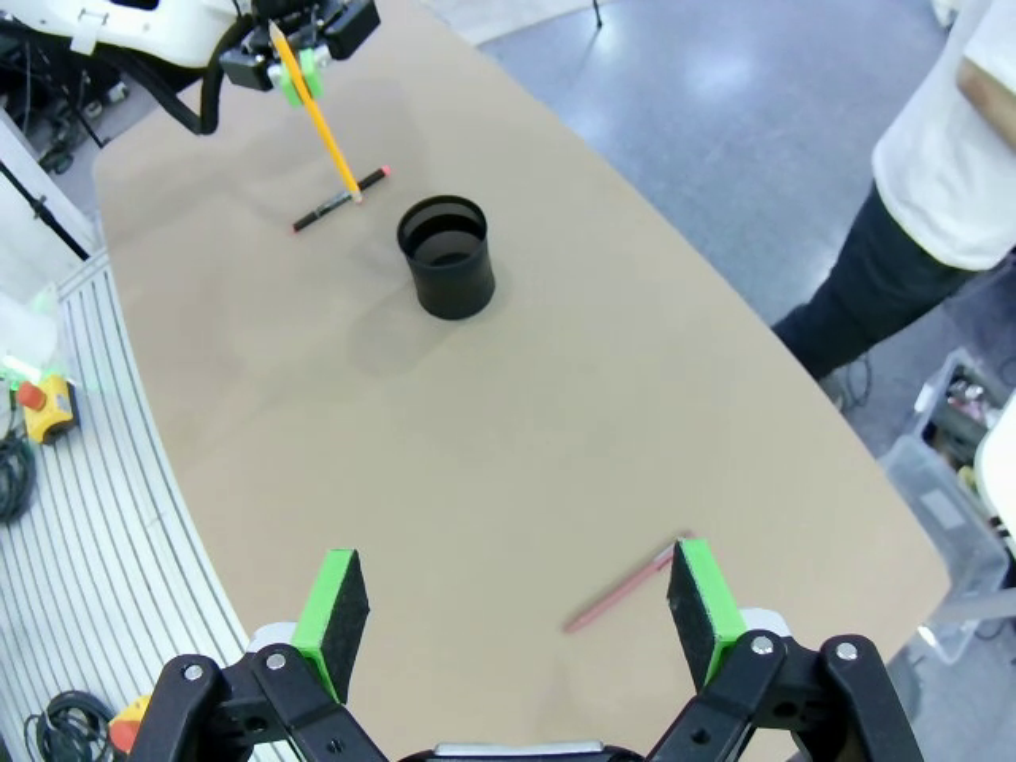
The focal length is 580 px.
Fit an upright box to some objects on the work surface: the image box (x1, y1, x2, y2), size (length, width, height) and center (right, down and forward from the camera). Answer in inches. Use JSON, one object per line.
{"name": "black cup", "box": [397, 195, 495, 321], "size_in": [3.5, 3.2, 3.6], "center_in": [-2.2, -4.5, 21.8]}

